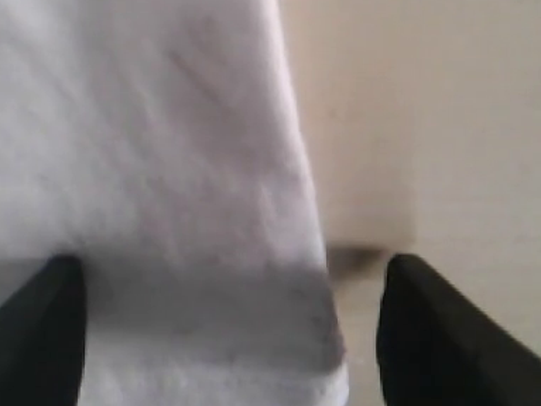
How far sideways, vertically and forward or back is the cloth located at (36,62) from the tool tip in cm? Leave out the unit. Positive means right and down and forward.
[-2.9, -4.4, -0.2]
